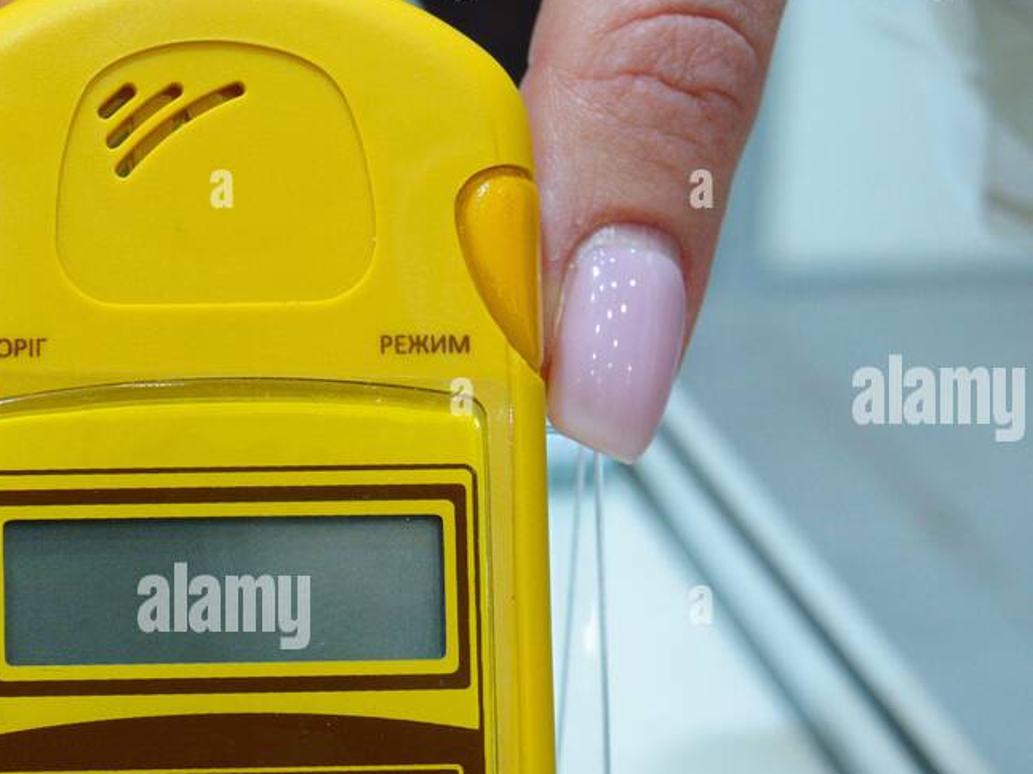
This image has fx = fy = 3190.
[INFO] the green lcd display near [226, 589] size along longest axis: 34 millimeters
